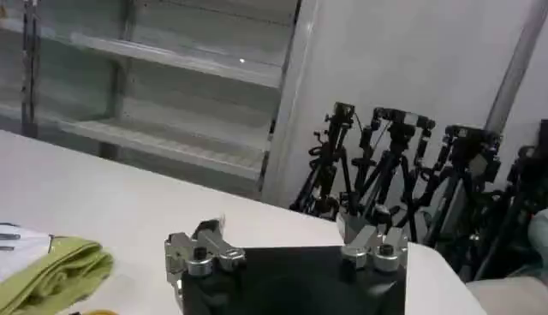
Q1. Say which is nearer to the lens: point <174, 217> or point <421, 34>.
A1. Point <174, 217> is nearer.

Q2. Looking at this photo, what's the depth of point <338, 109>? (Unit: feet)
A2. Approximately 3.7 feet.

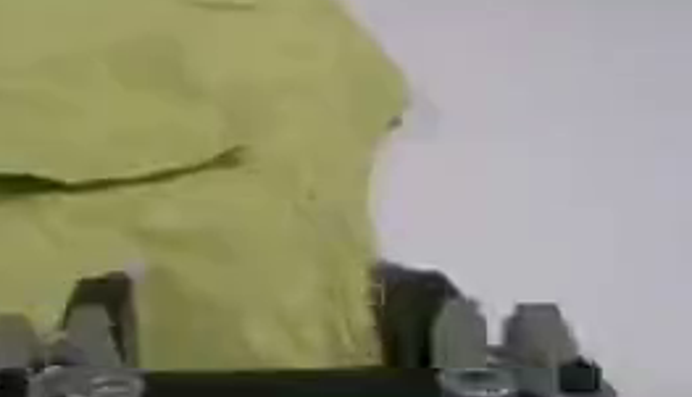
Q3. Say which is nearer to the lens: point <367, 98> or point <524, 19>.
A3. Point <367, 98> is nearer.

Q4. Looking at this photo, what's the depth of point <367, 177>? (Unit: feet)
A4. Approximately 1.0 feet.

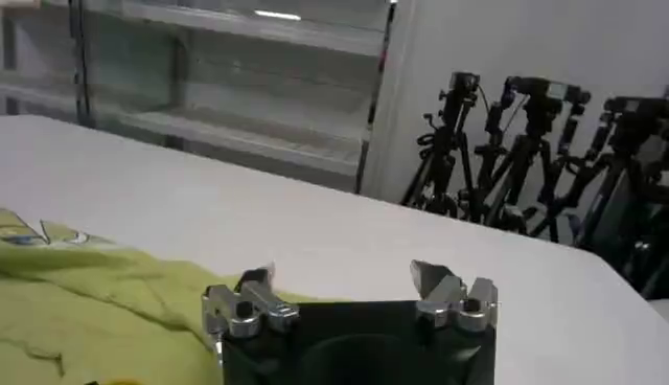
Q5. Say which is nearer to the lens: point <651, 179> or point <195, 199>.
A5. Point <195, 199> is nearer.

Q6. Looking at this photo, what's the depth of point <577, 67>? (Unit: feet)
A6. Approximately 4.6 feet.

